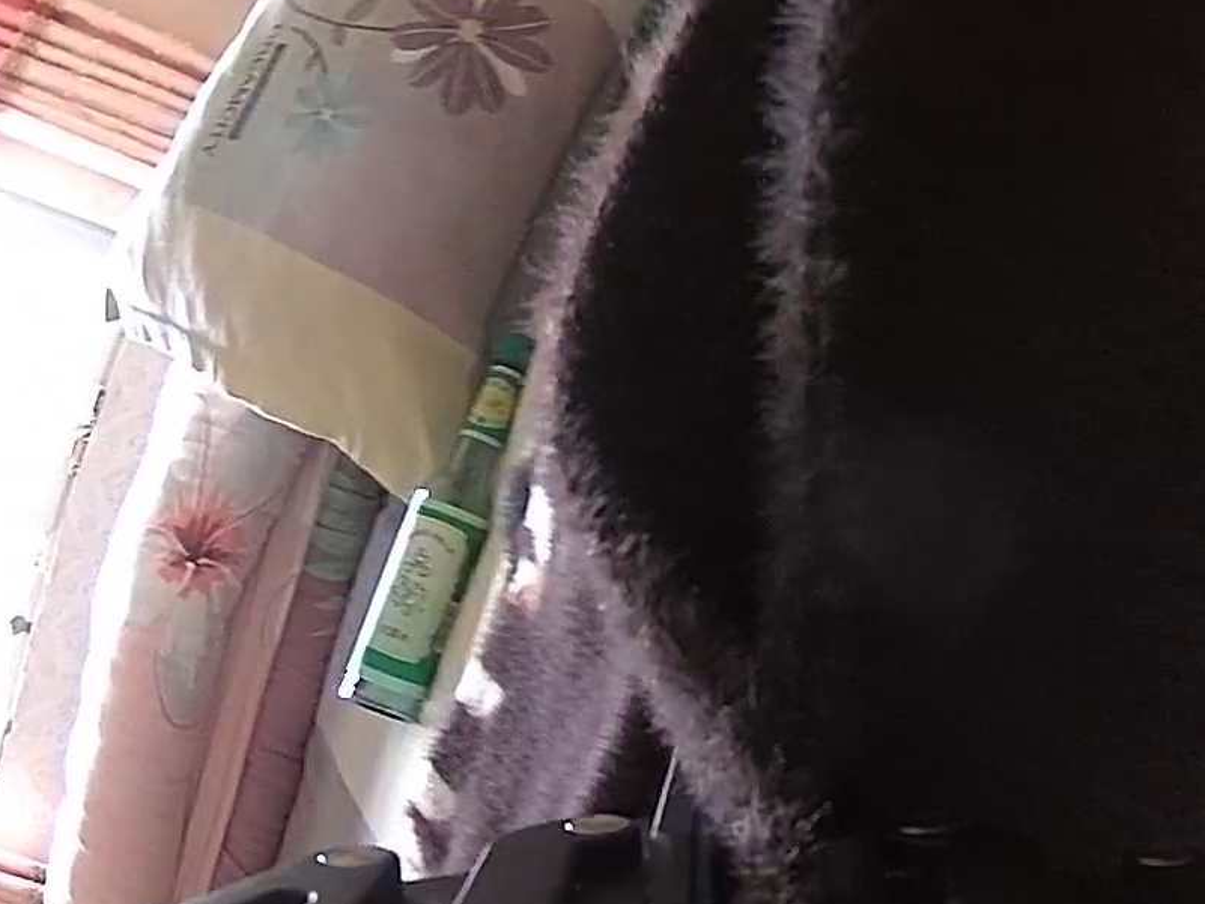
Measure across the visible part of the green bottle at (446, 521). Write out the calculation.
Real size ≈ 25.8 cm
Opposite edges: (376, 709), (516, 334)
Size in the image = √((516 − 376)² + (709 − 334)²) = 400 px
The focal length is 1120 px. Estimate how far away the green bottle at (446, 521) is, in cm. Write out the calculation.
Distance = focal length × real size / size in the image = 1120 × 25.8 / 400 = 72.2 cm
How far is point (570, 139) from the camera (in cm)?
73.7
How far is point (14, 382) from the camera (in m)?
2.366
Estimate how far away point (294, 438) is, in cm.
90.2
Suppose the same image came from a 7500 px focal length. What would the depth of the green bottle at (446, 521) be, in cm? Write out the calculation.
Distance = focal length × real size / size in the image = 7500 × 25.8 / 400 = 483.8 cm
